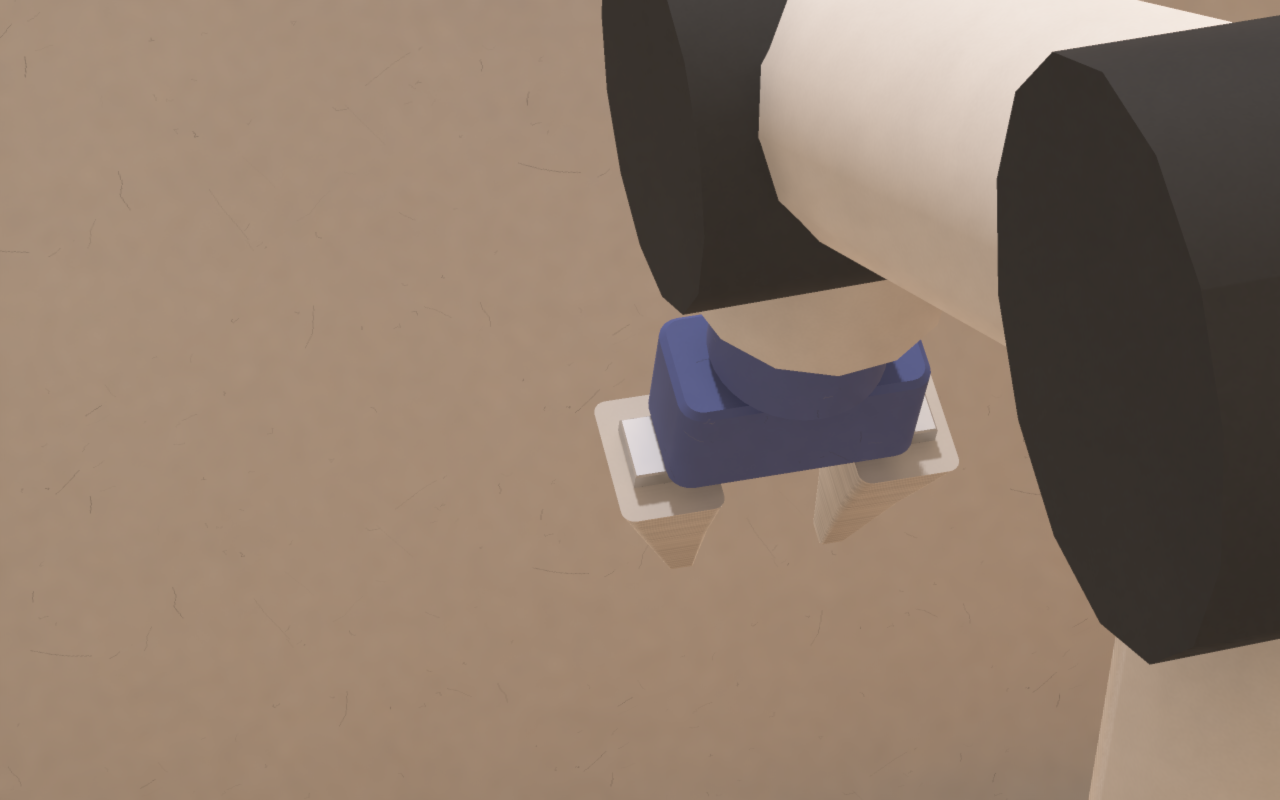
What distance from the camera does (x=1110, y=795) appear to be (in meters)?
0.577

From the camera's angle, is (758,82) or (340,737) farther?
(340,737)

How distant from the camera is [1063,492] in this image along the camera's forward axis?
0.526 m

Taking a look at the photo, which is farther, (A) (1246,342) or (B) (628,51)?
(B) (628,51)

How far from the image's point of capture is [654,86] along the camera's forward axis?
775mm

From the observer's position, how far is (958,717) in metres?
1.293

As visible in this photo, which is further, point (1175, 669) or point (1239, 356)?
point (1175, 669)

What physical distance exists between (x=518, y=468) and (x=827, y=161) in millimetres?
481

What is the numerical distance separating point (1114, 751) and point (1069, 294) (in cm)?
10.0

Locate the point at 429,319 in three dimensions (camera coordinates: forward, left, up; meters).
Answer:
(1.109, 0.069, 0.026)

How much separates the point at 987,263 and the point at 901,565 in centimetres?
64.4

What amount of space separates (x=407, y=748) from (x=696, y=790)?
12.0cm

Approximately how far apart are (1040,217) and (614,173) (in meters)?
0.581

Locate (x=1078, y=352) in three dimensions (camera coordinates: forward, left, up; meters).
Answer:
(0.507, -0.066, 0.007)

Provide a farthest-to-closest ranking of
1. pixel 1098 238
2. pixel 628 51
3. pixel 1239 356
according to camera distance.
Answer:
pixel 628 51 > pixel 1098 238 > pixel 1239 356

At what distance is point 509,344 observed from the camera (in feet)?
3.687

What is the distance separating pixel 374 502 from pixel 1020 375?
2.090 feet

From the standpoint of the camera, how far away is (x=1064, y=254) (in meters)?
0.506

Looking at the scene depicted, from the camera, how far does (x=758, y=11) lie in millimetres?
748

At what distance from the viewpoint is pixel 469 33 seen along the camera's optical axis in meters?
1.041

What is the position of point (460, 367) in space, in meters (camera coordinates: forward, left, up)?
(1.125, 0.060, 0.011)

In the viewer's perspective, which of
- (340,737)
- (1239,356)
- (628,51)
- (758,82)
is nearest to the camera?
(1239,356)

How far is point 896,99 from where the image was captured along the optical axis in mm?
652
